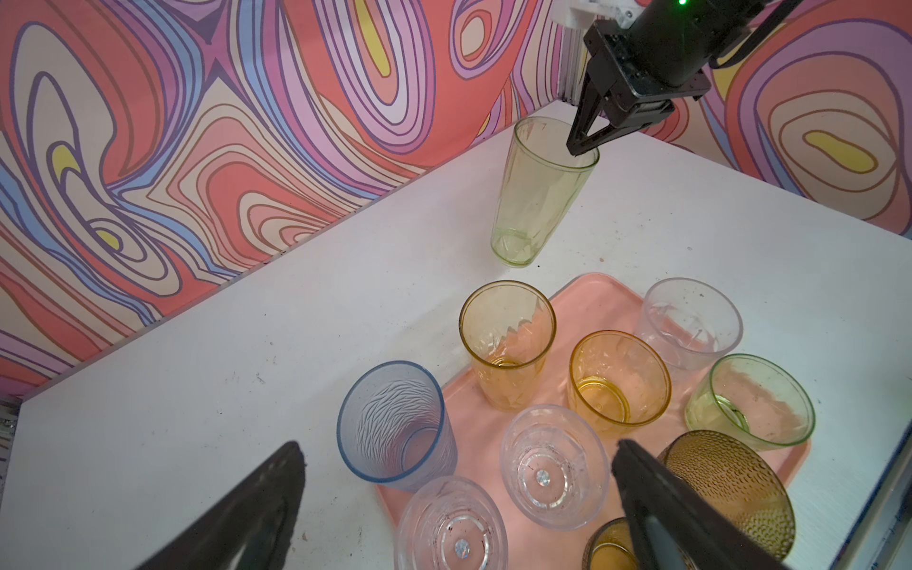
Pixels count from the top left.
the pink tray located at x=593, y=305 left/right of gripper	Right
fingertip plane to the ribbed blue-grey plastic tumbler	146 millimetres
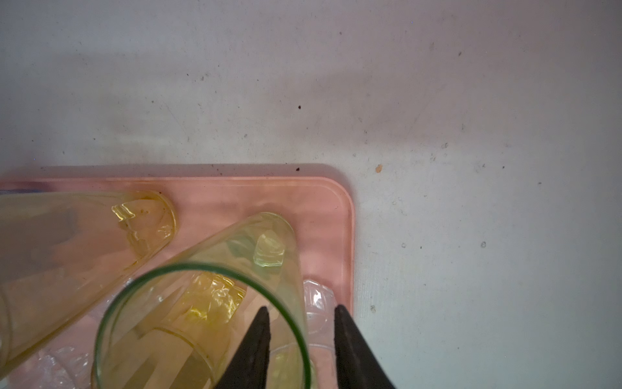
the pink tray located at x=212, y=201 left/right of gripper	Left
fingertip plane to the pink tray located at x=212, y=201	130 millimetres
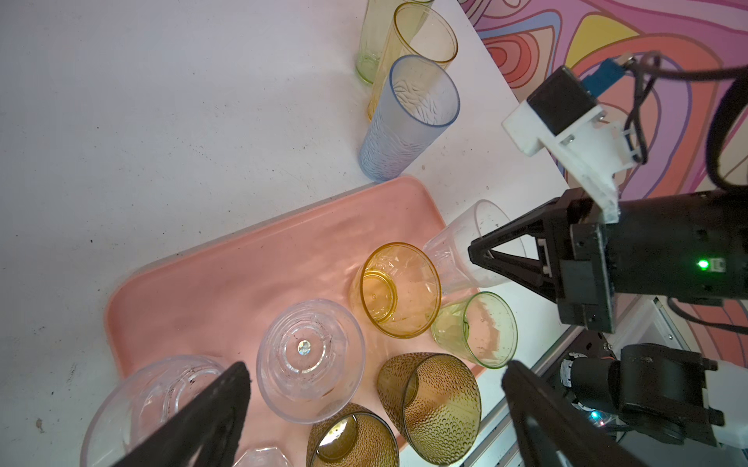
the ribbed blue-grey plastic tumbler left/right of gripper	Right
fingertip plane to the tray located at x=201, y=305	139 millimetres
